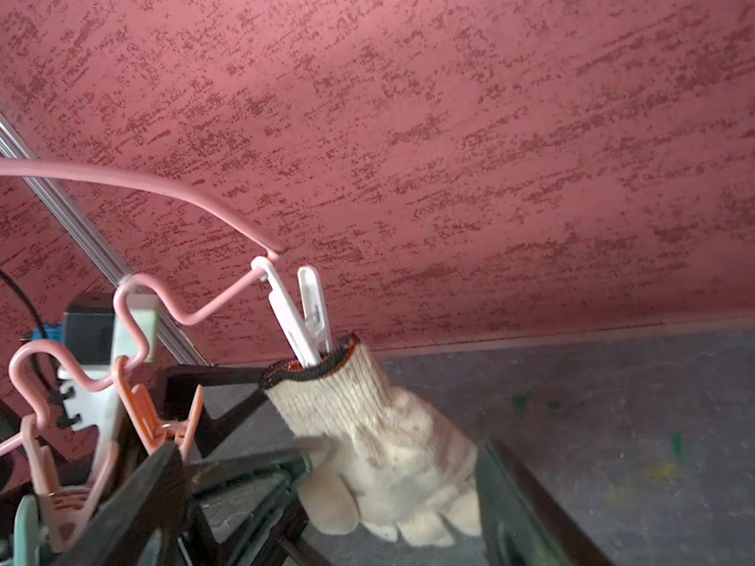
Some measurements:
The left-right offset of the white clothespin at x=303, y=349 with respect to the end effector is 0.015 m to the left.
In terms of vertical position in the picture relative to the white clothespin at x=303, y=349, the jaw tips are further down.
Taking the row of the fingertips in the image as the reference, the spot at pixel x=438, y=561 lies below it.
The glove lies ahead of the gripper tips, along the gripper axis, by 0.090 m.
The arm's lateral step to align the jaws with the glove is 0.034 m to the right.
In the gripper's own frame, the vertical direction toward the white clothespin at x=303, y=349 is down.
